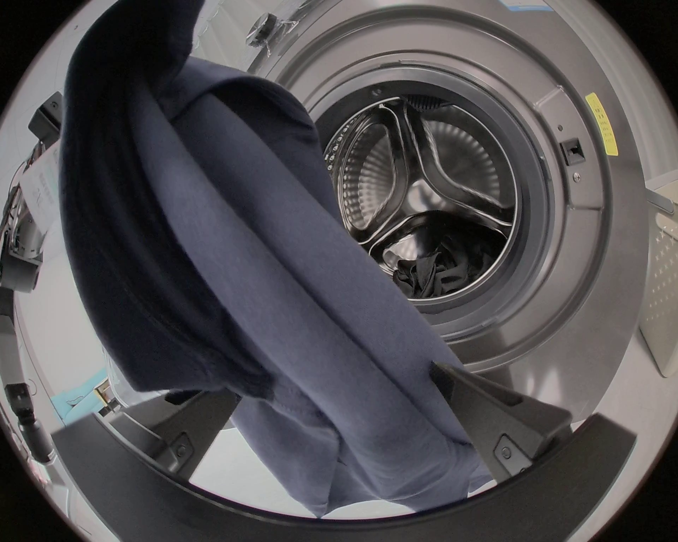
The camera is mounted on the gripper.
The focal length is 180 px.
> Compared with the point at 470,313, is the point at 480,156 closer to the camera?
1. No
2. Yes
1
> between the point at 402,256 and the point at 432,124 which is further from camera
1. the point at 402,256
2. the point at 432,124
1
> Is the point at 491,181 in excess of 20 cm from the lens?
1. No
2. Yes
2
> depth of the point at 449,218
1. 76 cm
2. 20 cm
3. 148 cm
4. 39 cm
4
